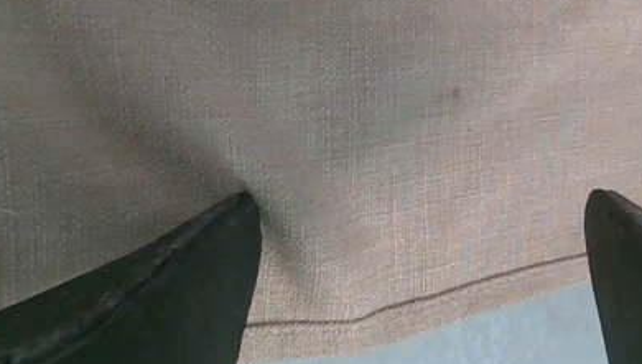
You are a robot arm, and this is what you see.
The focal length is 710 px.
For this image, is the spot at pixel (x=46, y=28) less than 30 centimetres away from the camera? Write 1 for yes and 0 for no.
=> 1
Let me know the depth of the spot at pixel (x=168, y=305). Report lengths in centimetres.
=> Its depth is about 11.2 centimetres.
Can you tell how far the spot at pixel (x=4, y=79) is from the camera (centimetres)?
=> Looks like 13.3 centimetres.
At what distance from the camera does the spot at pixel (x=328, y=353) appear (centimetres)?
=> It's roughly 17.8 centimetres from the lens.
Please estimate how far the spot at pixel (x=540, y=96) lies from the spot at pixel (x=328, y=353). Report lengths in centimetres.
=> approx 8.6 centimetres
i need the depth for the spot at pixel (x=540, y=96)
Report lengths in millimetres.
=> It's 184 millimetres away.
